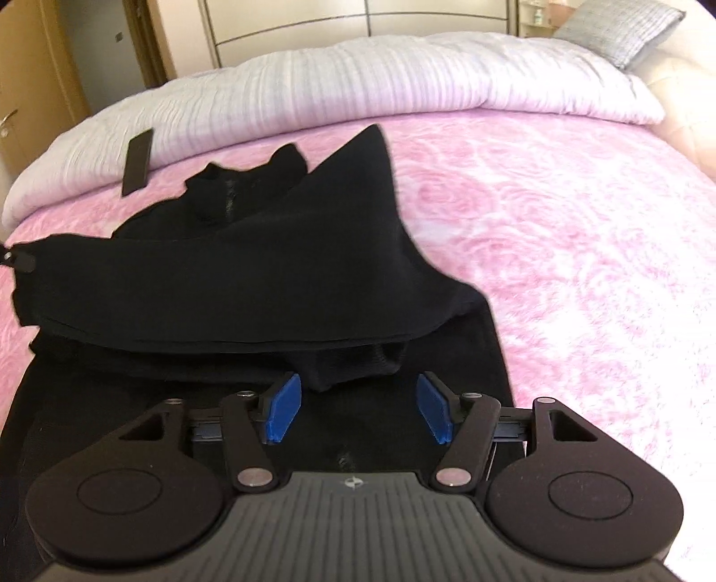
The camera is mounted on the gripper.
Is it the surface at (432, 207) or the surface at (404, 393) that's farther from the camera?
Options: the surface at (404, 393) | the surface at (432, 207)
the surface at (432, 207)
Is it the surface at (561, 96) or the surface at (525, 297) that's farther from the camera?
Options: the surface at (561, 96) | the surface at (525, 297)
the surface at (561, 96)
Is it the surface at (92, 370) or the surface at (478, 155) that's farther from the camera?
Options: the surface at (92, 370) | the surface at (478, 155)
the surface at (478, 155)
